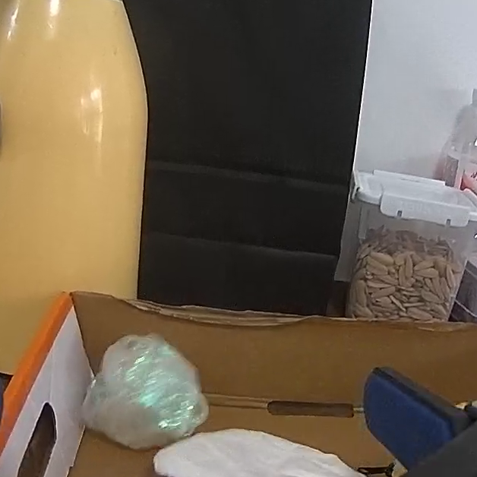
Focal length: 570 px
From the camera's view, which way should the white plush ear be slid if it is meant to get closer to the yellow thermos sideways: right or left?
Answer: Left.
If you covered the right half of this photo with your hand, would most of the iridescent wrapped ball still be visible?
Answer: Yes.
To slide the iridescent wrapped ball until it touches the white plush ear, which way, right or left, must the iridescent wrapped ball be pushed as seen in the image?
Answer: Right.
